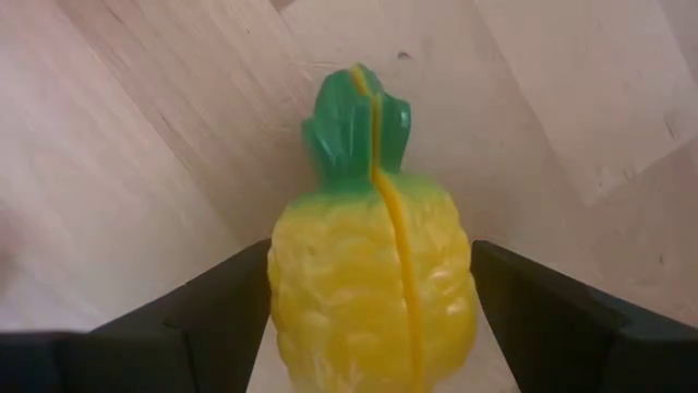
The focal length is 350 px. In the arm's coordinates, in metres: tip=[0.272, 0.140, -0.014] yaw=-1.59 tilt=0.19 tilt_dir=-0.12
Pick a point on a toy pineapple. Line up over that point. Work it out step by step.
Toy pineapple: at (374, 300)
Spot straight below the gripper: (381, 252)
Offset right in the picture ≈ -0.006 m
Offset up in the picture ≈ 0.002 m
Picture right, in the arm's axes = (cos(yaw), sin(yaw)) = (cos(-1.59), sin(-1.59)) = (-0.019, -1.000)
Picture up, in the arm's axes = (-sin(yaw), cos(yaw)) = (1.000, -0.019)
Move = offset right × picture right + offset up × picture up = -0.006 × (-0.019, -1.000) + 0.002 × (1.000, -0.019) = (0.002, 0.006) m
New position = tip + move = (0.272, 0.140) + (0.002, 0.006) = (0.274, 0.146) m
Length of the move = √(0.002² + 0.006²) = 0.006 m
Lined up already (within 0.02 m)? 0.006 < 0.02, so yes
